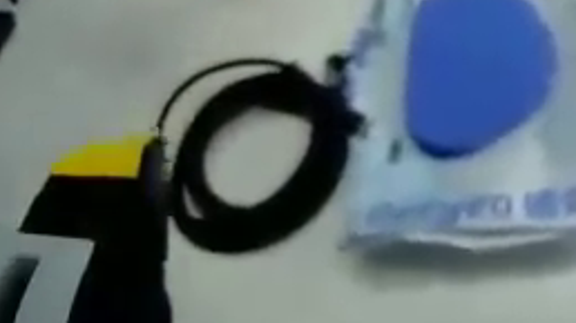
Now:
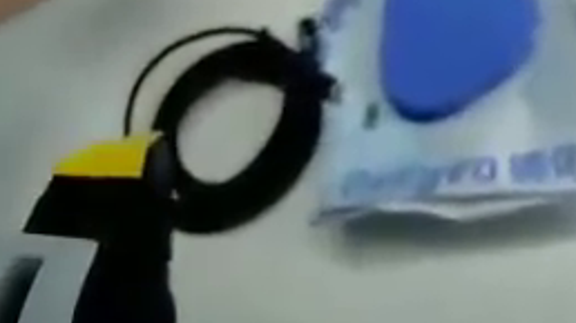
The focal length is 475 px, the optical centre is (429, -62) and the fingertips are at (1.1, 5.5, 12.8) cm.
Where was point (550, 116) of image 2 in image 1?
[563, 158]
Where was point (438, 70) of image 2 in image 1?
[461, 110]
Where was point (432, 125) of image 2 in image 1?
[451, 162]
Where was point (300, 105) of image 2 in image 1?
[327, 138]
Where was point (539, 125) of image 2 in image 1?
[552, 166]
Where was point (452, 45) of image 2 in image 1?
[473, 88]
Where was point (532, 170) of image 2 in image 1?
[544, 207]
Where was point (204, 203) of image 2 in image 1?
[231, 225]
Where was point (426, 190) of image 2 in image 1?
[446, 223]
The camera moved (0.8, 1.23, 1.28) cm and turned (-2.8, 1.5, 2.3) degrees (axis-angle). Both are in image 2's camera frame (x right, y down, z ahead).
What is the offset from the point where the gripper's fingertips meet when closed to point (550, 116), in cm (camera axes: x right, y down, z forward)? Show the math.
In image 1: (563, 158)
Lens distortion: too large to triangulate
Depth ~ 16.6 cm
Right of the camera ~ 4.6 cm
Down from the camera ~ 6.7 cm
From the fingertips = (right, down, depth) - fingertips = (4.6, 6.7, 16.6) - (1.1, 5.5, 12.8) = (3.5, 1.2, 3.8) cm
Between the fingers? no
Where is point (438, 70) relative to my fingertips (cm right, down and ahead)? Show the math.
In image 1: (461, 110)
Lens distortion: too large to triangulate
Depth ~ 19.8 cm
Right of the camera = (x - centre x) * depth / focal length = (438 - 429) * 19.8 / 475 = 0.4 cm
Down from the camera = (y - centre y) * depth / focal length = (70 - (-62)) * 19.8 / 475 = 5.5 cm
From the fingertips = (right, down, depth) - fingertips = (0.4, 5.5, 19.8) - (1.1, 5.5, 12.8) = (-0.7, 0.0, 7.0) cm
Between the fingers? no
